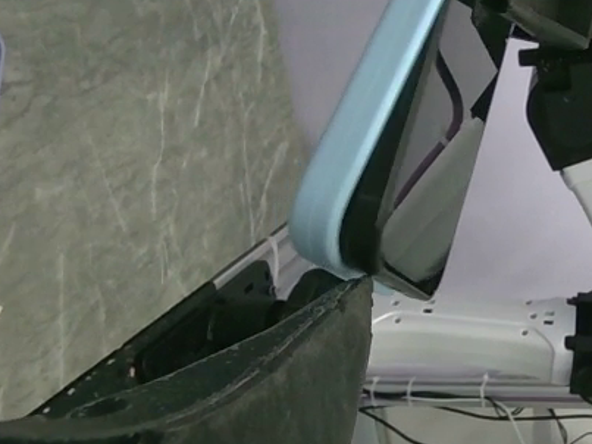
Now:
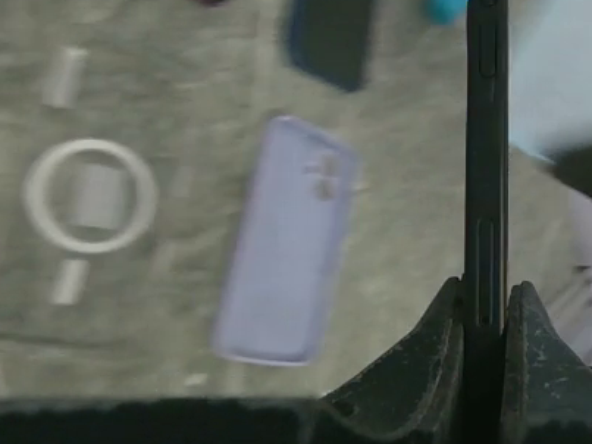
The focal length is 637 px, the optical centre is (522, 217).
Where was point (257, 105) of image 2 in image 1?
out of view
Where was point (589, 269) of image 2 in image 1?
hidden
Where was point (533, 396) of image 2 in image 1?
on the gripper
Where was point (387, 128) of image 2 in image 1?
[50, 15]
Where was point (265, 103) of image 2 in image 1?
out of view
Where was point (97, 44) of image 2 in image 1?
out of view
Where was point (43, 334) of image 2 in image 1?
out of view
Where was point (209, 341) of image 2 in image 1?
out of view
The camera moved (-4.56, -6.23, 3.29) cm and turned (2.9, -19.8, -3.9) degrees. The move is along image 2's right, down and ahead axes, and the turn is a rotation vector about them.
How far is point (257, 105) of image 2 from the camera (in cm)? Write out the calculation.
Match in image 1: out of view, so can't triangulate
Estimated depth: about 38.7 cm
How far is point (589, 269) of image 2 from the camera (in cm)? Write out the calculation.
Match in image 1: hidden, so can't triangulate
Estimated depth: about 85.2 cm
